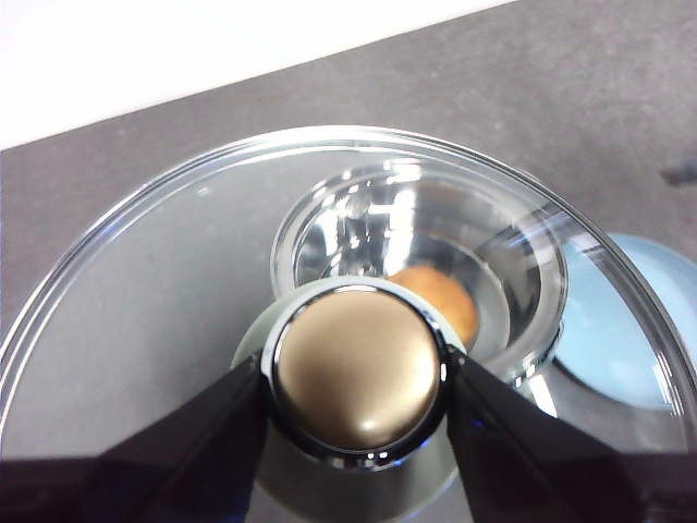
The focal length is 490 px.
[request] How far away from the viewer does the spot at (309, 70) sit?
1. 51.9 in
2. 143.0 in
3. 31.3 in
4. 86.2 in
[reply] 3. 31.3 in
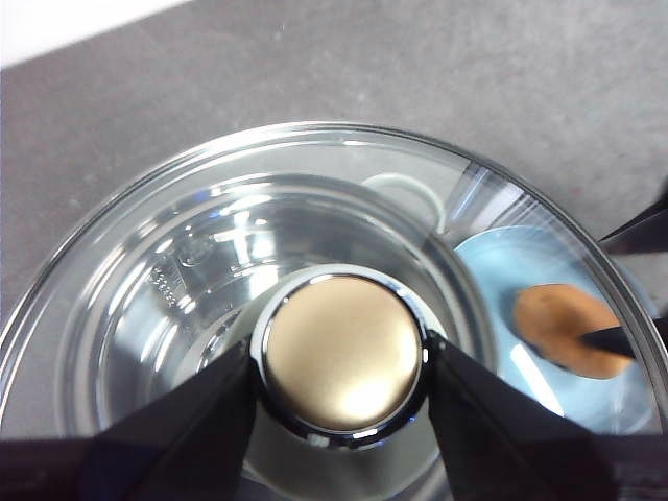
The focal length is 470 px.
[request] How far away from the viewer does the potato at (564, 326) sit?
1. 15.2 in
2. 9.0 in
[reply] 1. 15.2 in
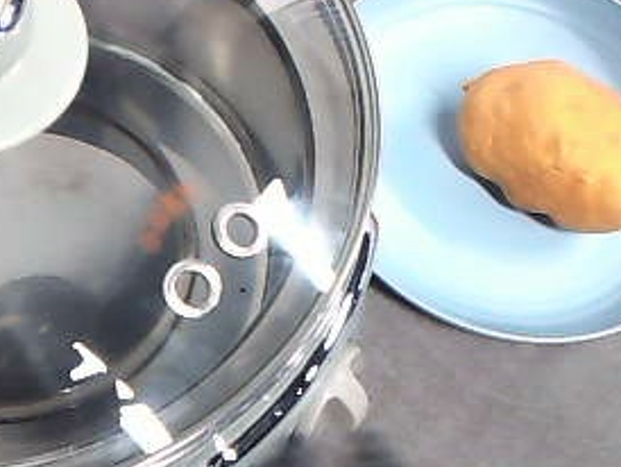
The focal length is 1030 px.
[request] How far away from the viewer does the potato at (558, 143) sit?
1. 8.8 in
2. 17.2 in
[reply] 2. 17.2 in
